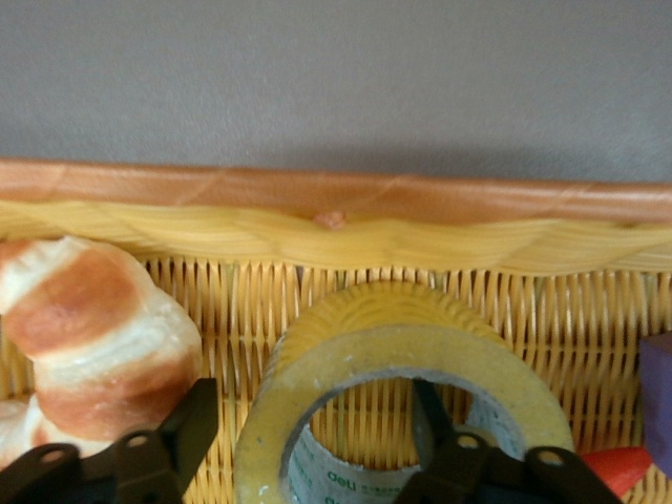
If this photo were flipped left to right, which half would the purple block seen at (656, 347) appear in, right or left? left
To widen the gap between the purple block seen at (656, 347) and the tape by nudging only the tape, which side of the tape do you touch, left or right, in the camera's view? right
